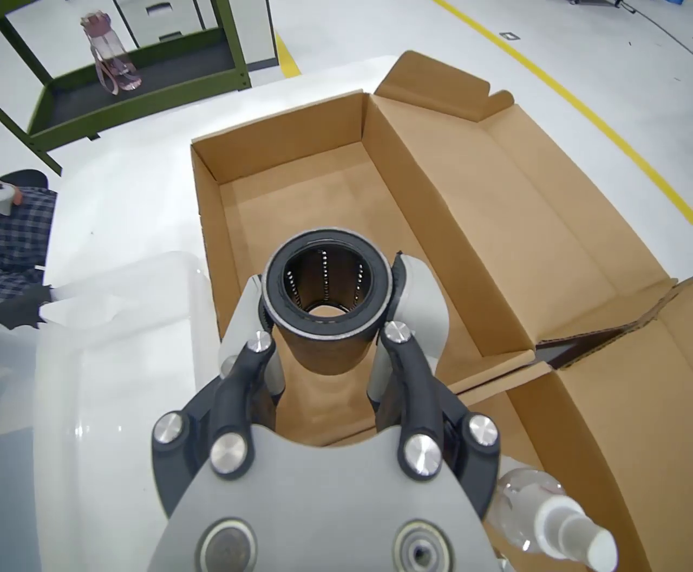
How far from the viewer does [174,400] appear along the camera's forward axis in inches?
9.52

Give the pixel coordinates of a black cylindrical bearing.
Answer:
(325,352)

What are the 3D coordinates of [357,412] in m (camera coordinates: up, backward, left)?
(-0.119, -0.223, -0.019)

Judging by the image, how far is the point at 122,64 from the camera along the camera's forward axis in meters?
0.77

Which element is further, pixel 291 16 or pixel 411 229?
pixel 291 16

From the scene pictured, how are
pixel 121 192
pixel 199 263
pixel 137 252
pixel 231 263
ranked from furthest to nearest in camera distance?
pixel 121 192 → pixel 137 252 → pixel 231 263 → pixel 199 263

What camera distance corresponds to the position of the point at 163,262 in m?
0.19

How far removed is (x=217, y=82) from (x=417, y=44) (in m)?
1.56

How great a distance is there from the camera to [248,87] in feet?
2.49

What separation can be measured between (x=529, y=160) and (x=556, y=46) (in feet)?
7.56

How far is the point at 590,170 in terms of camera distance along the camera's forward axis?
42.88 inches

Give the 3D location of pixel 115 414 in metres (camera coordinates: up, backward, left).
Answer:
(-0.134, -0.240, 0.212)

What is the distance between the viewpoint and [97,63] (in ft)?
2.46

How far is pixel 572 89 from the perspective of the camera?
1373 millimetres

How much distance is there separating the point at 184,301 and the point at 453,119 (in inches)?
16.03

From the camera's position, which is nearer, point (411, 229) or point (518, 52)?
point (411, 229)

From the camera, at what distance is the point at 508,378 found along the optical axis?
0.543ft

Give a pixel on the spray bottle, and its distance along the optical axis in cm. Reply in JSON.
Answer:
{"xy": [547, 520], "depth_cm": 9.7}

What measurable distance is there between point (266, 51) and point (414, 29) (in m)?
1.05

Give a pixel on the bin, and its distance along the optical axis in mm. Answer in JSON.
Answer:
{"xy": [109, 346], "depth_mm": 266}
